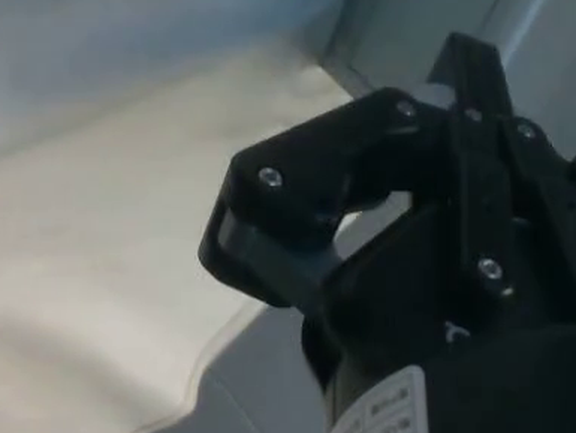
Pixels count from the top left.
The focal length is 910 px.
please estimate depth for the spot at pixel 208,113 Looks like 22.0 in.
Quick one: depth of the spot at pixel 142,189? The depth is 22.5 in.
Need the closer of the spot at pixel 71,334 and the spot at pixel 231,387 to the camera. Closer: the spot at pixel 71,334
